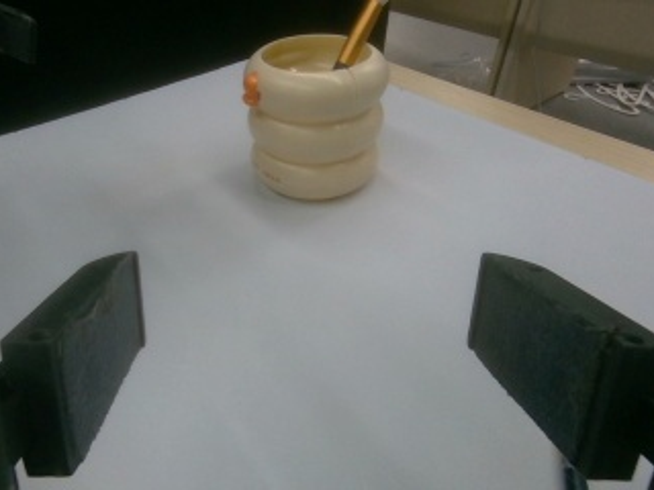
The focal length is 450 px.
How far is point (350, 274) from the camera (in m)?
0.288
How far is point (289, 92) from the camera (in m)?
0.291
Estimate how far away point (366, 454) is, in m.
0.202
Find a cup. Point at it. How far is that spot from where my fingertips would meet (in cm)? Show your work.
Where the fingertips would meet: at (300, 271), depth ~ 11.2 cm
Cup: at (315, 115), depth ~ 29.5 cm
Ahead = object depth - fingertip depth = 29.5 - 11.2 = 18.3 cm
Right of the fingertips ~ 2.5 cm
Down from the fingertips ~ -9.3 cm
Straight-line distance = sqrt(ahead**2 + right**2 + down**2) = sqrt(18.3**2 + 2.5**2 + (-9.3)**2) = 20.7 cm
